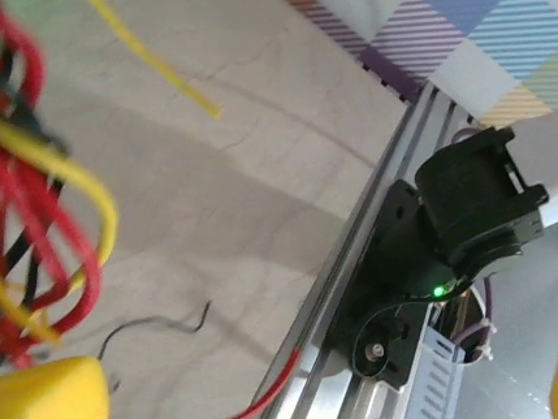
Question: In terms of distance from the camera, does the point at 315,255 exceed the point at 489,91?
Answer: no

Question: Who's closer to the camera, the point at 518,372 or the point at 102,302?
Answer: point at 102,302

Question: What's the depth to the point at 493,173 in mm? Just the number.
Answer: 319

